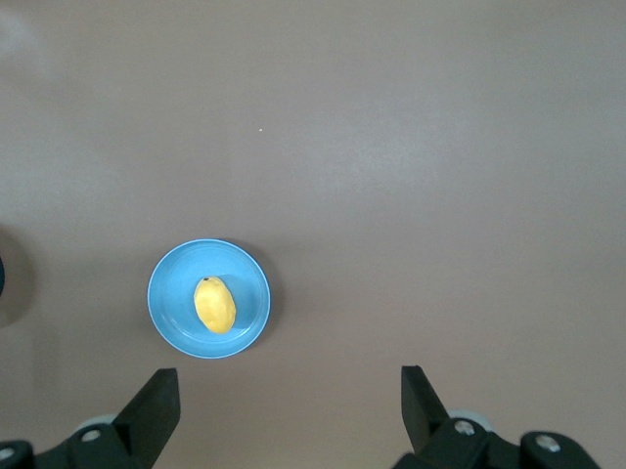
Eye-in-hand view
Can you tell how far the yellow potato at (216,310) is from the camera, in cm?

Estimated at 57.1 centimetres.

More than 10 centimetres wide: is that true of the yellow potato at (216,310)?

no

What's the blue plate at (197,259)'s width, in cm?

That'd be about 19.6 centimetres.

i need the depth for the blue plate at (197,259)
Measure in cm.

That's 61.5 centimetres.

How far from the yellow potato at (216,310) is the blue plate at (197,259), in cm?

Roughly 9.6 centimetres.

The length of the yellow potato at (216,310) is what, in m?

That's around 0.091 metres.

